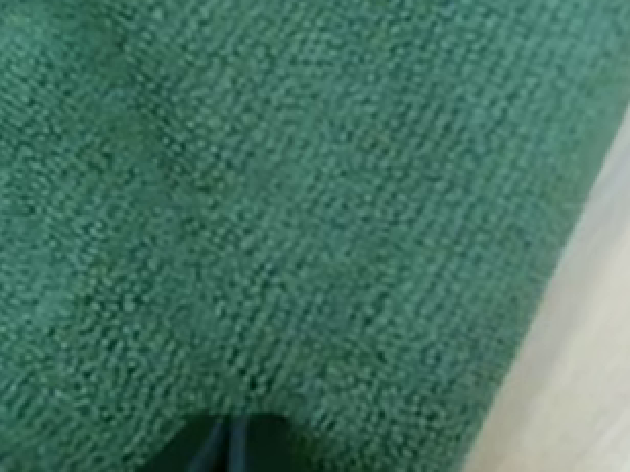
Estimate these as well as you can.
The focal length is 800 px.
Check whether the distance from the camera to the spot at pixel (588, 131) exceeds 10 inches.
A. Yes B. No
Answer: B. No
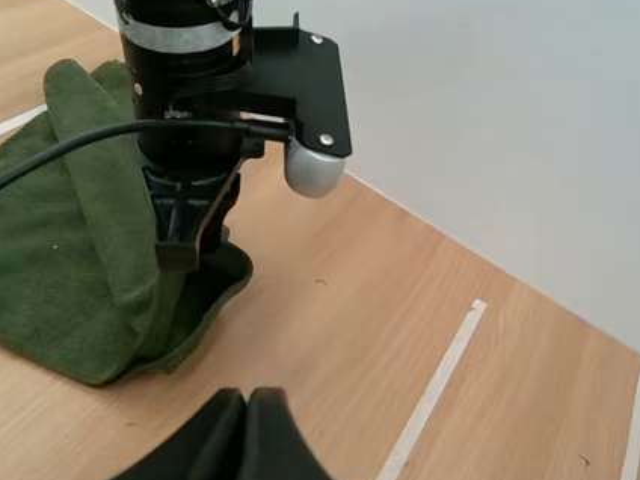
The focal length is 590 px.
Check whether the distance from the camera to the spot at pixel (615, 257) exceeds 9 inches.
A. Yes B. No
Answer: A. Yes
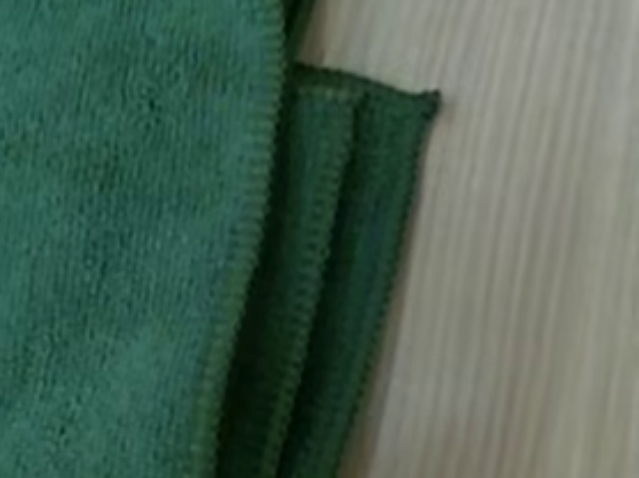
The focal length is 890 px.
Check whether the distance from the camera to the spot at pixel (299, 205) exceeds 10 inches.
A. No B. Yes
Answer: A. No
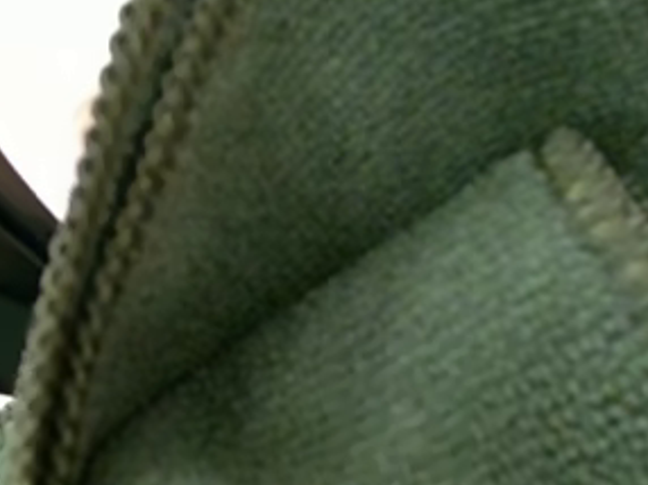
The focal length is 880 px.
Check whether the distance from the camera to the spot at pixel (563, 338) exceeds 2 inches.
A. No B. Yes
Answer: B. Yes
